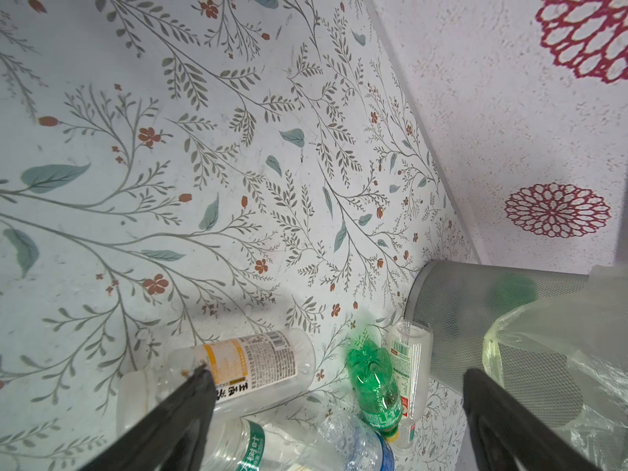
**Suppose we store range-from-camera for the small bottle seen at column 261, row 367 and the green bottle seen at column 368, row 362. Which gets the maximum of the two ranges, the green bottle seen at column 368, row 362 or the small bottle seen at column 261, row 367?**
the green bottle

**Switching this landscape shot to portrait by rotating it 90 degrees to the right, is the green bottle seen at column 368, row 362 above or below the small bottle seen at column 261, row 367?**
below

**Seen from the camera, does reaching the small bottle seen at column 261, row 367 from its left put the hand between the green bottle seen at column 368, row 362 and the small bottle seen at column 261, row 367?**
no

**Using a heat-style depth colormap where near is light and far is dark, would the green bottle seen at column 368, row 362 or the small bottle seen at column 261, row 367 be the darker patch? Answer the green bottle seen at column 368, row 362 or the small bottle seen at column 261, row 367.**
the green bottle

